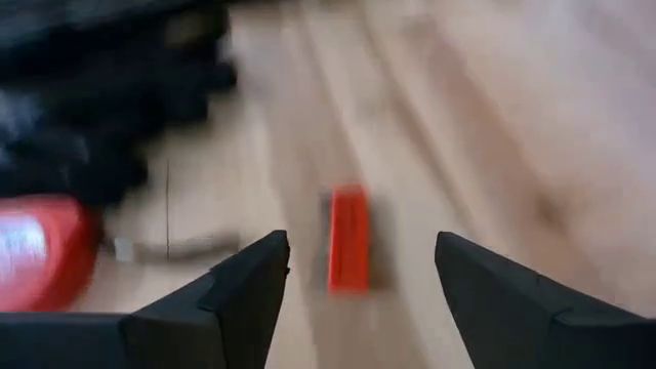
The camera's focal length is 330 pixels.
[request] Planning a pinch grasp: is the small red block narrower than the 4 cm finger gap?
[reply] yes
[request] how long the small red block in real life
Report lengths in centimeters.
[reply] 5.4
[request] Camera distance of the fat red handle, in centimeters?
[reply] 15.1
